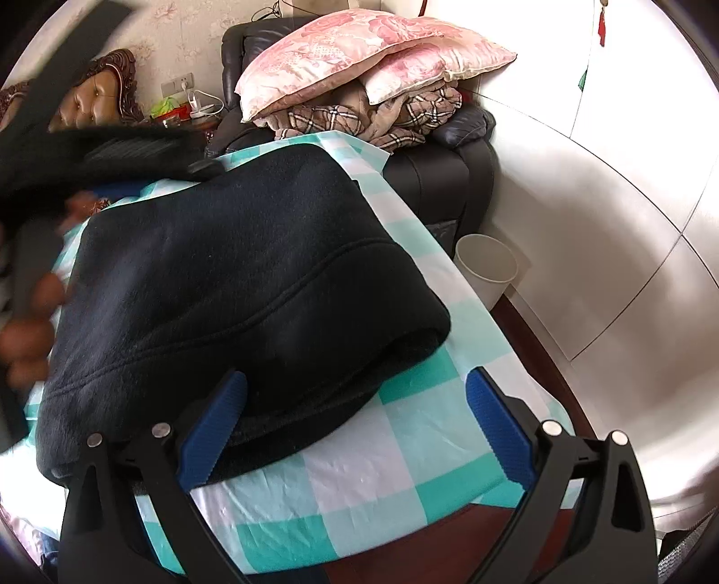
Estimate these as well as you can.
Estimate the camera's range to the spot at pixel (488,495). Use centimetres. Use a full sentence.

Looking through the camera, the spot at pixel (488,495) is about 14.4 centimeters away.

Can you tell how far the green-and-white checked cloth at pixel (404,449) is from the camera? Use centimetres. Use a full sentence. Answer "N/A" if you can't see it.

In camera coordinates, the green-and-white checked cloth at pixel (404,449) has a depth of 16.9 centimeters.

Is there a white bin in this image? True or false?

True.

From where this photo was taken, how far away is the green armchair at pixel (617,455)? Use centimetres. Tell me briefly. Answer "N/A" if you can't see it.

N/A

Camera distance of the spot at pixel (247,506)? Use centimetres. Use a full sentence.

The camera's distance to the spot at pixel (247,506) comes out to 13.9 centimeters.

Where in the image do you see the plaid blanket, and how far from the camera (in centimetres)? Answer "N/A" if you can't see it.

(404,117), 77.1 centimeters

